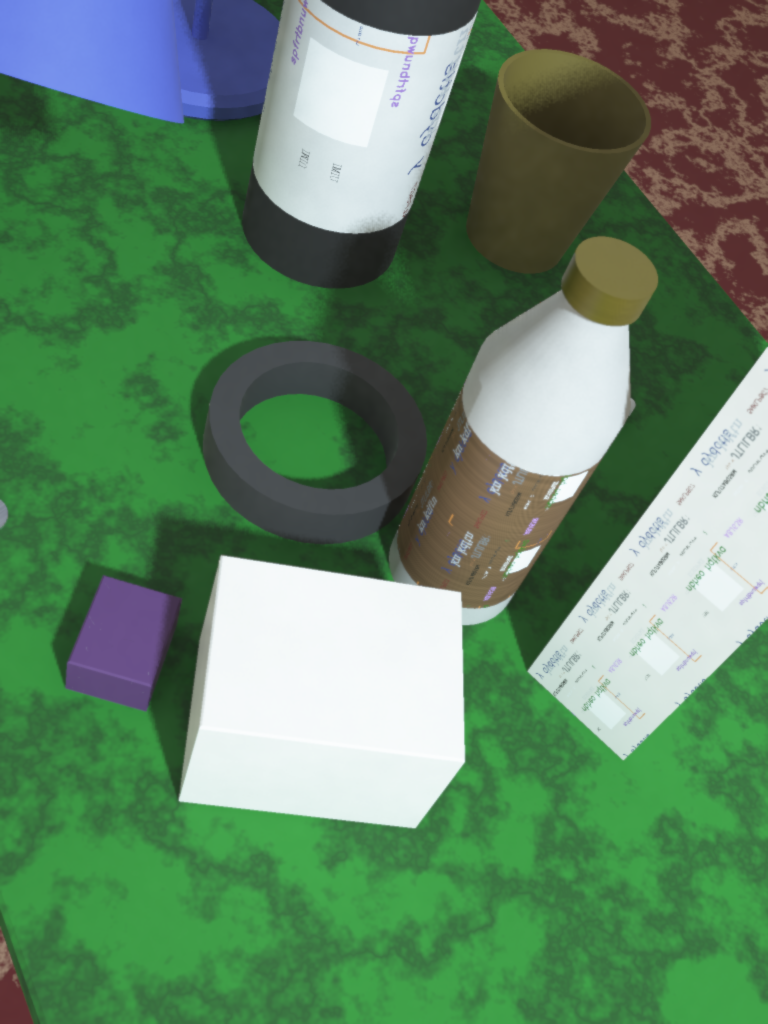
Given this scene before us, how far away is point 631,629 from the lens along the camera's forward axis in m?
0.462

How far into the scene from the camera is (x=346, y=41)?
0.518 m

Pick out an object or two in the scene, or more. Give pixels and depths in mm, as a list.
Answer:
- block (123, 643): 458 mm

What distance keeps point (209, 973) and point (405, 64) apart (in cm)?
38.8

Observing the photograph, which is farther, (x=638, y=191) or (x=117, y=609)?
(x=638, y=191)

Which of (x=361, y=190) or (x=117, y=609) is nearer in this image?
(x=117, y=609)

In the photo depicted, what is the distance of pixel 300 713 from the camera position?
1.344 ft

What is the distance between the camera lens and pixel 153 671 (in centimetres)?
45.4

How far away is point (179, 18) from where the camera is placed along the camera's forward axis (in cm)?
71.1

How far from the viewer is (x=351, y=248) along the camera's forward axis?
61.3 cm

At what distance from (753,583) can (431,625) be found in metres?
0.118

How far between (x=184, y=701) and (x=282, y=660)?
7.5 cm

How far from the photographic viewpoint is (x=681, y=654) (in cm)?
45.0

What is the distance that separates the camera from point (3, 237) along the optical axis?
59.7 centimetres

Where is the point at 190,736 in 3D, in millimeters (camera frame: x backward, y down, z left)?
(-443, 85, 73)

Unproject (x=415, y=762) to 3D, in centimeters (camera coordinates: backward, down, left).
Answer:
(-41.7, 8.9, -1.1)

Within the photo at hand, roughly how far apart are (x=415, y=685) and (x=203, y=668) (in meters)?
0.078

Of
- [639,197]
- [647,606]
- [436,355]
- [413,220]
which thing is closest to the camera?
[647,606]
